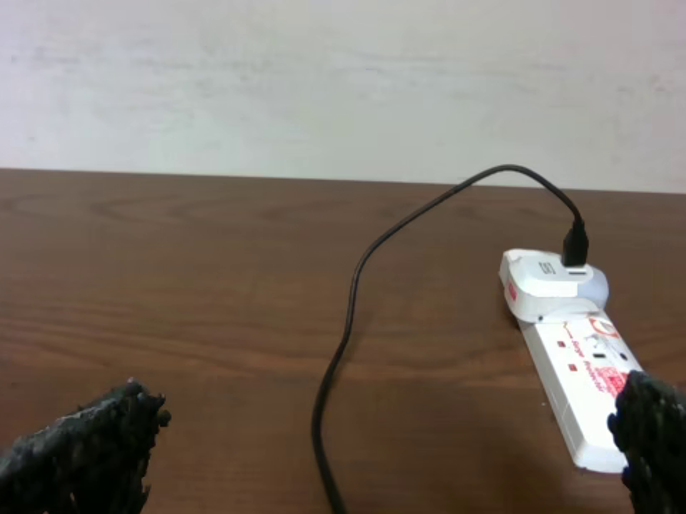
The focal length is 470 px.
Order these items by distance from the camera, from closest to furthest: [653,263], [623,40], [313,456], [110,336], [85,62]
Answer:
[313,456], [110,336], [653,263], [623,40], [85,62]

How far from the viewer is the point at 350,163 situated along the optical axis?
608mm

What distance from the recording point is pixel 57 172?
643 millimetres

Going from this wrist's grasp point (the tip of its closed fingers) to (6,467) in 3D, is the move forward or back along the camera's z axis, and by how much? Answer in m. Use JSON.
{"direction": "back", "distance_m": 0.026}

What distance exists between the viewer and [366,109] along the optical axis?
57.0 cm

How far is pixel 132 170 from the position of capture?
0.634m

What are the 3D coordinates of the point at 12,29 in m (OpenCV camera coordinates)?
(-0.378, -0.262, 0.552)

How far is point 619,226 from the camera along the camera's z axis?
0.502 meters

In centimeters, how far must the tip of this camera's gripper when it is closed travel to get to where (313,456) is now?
19.4

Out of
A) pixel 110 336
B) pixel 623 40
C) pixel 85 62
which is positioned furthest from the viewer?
pixel 85 62

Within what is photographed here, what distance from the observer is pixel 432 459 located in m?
0.265

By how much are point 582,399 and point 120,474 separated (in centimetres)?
26.8

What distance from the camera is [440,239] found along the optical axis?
480mm

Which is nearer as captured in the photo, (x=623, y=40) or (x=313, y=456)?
(x=313, y=456)

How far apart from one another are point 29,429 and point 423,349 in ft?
0.845

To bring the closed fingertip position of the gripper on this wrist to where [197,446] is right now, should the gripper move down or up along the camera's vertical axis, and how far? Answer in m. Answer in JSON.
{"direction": "down", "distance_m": 0.077}

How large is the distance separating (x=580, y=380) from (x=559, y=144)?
1.268 feet

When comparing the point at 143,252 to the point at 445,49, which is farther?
the point at 445,49

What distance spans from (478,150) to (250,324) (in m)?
0.378

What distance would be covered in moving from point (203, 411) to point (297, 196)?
0.327m

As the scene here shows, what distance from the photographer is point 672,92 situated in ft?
1.733

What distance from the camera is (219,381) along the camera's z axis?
321 millimetres

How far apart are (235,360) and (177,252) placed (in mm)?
172

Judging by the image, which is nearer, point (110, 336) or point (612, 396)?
point (612, 396)

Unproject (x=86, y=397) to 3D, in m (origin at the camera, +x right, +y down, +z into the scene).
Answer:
(-0.167, 0.092, 0.312)

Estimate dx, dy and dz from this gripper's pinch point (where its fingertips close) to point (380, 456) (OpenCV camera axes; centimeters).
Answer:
(1.6, 8.1, 17.4)

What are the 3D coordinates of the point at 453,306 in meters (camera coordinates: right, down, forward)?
(0.094, 0.041, 0.386)
